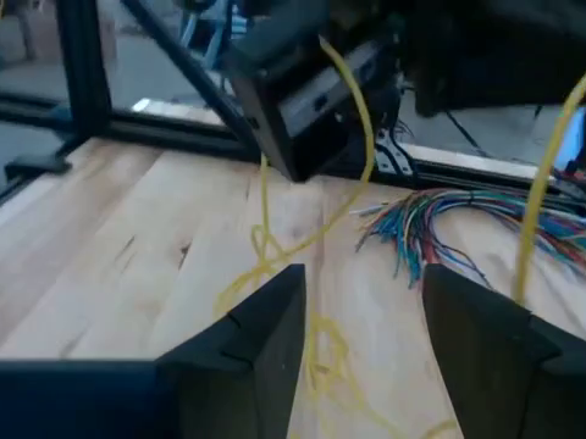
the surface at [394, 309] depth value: 0.36 metres
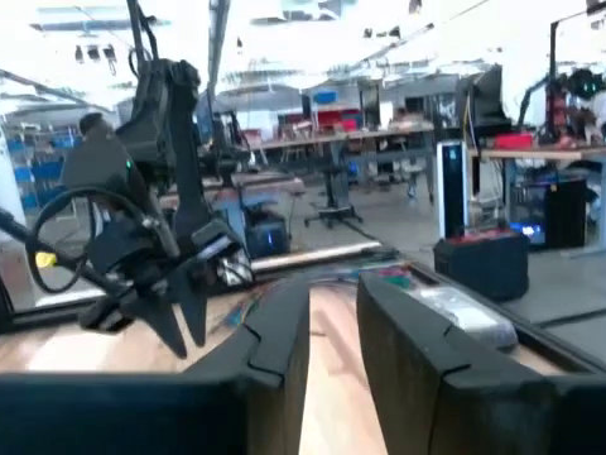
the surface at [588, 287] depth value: 2.41 metres
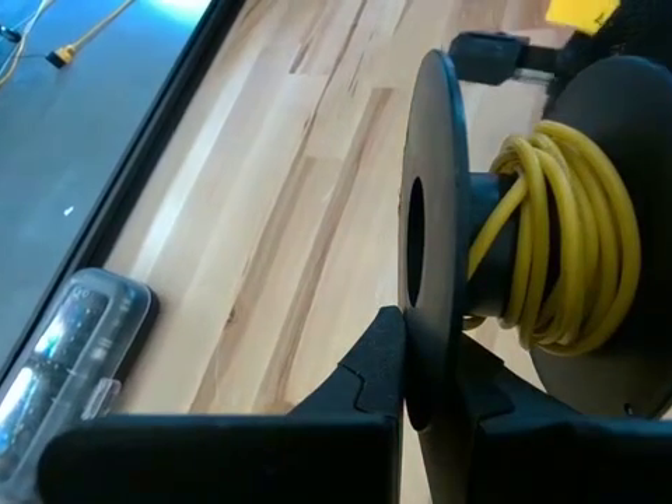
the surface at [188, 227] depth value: 0.37 metres
